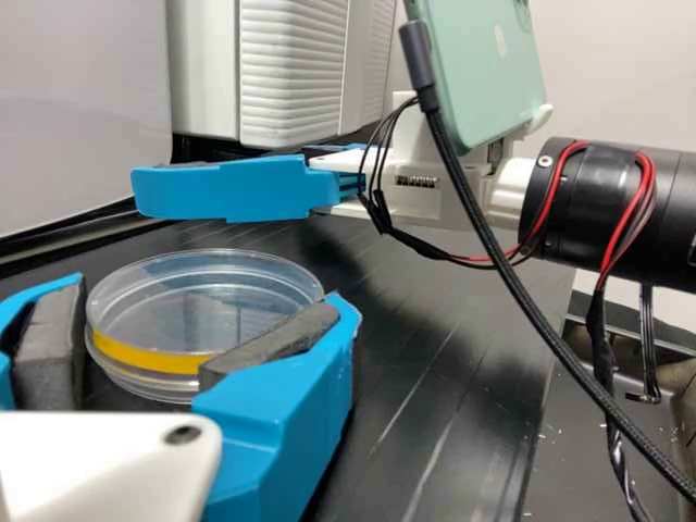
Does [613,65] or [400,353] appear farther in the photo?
[613,65]

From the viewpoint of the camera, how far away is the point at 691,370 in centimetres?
43.9

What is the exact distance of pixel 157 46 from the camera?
0.337 meters

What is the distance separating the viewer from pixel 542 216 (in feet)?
0.634

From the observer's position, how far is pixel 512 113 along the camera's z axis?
193 mm

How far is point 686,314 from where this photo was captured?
1.792ft

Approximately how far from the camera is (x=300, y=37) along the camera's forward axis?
36.3 centimetres

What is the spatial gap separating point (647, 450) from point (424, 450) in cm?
6.1

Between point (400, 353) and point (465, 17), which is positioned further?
point (400, 353)

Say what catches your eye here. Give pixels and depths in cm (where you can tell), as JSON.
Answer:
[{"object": "petri dish", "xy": [174, 310]}, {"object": "bench", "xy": [413, 359], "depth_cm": 20.1}]

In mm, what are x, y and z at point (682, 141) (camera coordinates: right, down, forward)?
(376, -128, 546)

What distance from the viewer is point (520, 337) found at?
22.5 centimetres

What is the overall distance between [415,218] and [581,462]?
26.2 centimetres

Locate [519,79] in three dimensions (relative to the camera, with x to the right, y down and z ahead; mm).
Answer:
(73, -74, 205)

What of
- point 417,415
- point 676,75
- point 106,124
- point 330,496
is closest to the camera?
point 330,496

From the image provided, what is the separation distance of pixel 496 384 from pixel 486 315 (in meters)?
0.057

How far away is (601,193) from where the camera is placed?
7.18 inches

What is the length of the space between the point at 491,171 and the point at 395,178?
4.2 cm
